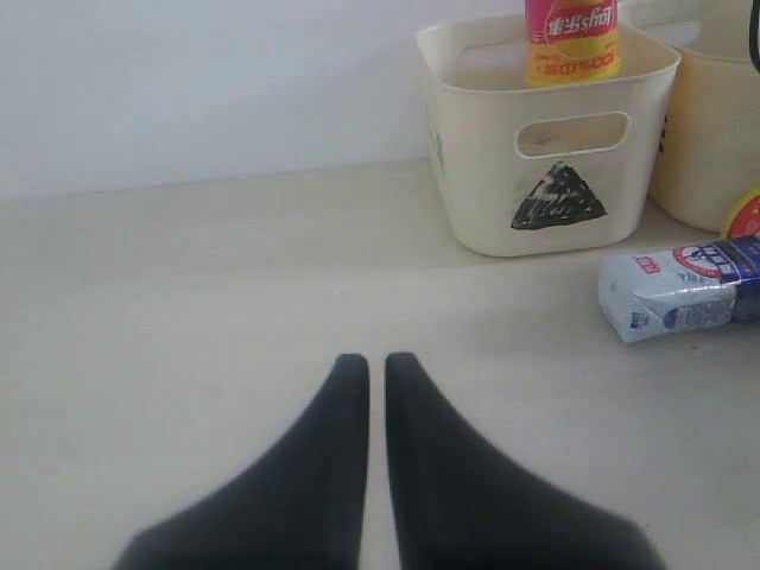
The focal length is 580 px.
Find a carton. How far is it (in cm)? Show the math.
Position in the image: (682, 285)
Endpoints: (676, 248), (688, 330)
Apparent size = √((688 - 676)² + (330 - 248)²) = 83 px
True size ≈ 5.1 cm
Depth = focal length · true size / apparent size = 580 · 5.1 / 83 = 35.6 cm
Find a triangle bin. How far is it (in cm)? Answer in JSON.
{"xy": [558, 156], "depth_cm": 42.1}
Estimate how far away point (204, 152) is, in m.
0.688
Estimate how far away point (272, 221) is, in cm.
59.4
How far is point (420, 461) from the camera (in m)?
0.073
